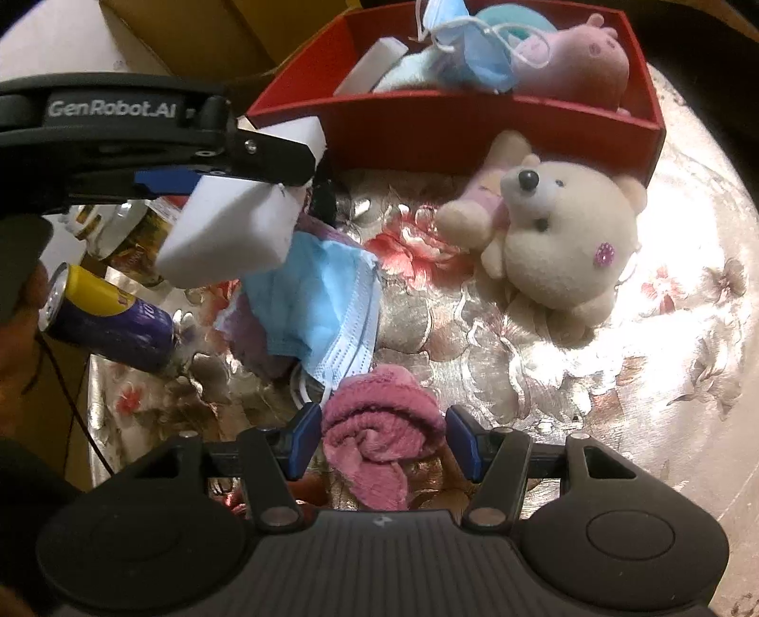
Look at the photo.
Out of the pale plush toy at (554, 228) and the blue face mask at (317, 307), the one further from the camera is the blue face mask.
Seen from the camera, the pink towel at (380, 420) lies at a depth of 14.4cm.
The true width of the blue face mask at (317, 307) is 7.9cm.
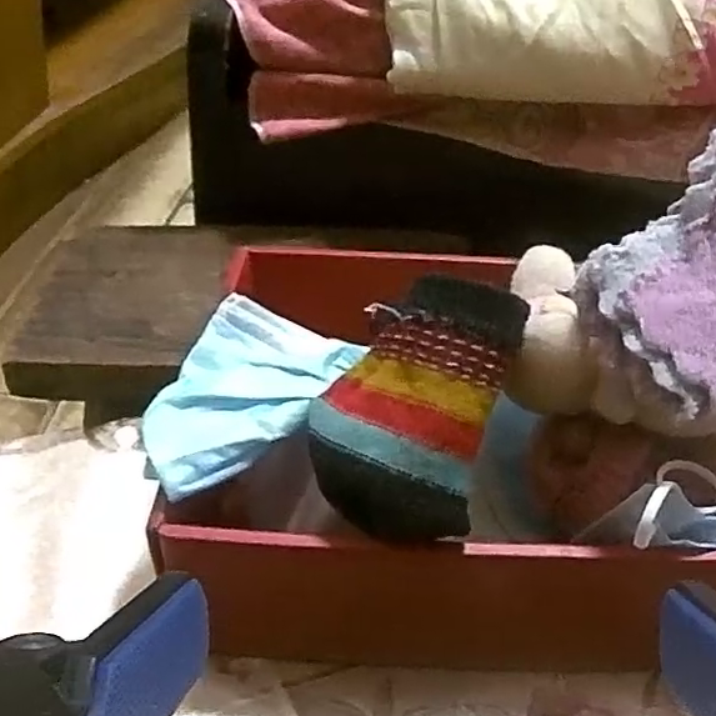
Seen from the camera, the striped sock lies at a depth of 29.5cm.
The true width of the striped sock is 5.3cm.
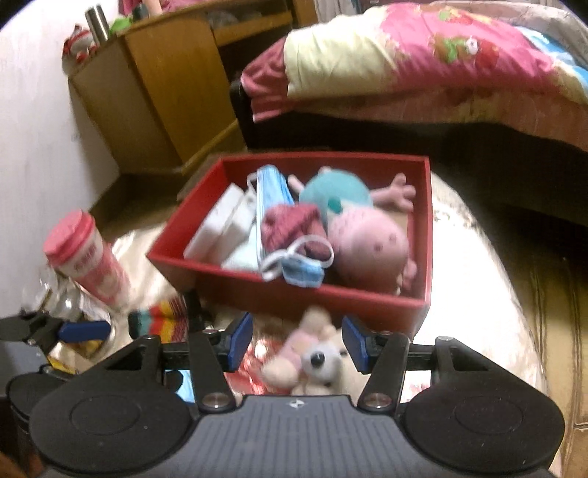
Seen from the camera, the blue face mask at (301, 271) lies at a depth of 20.0cm.
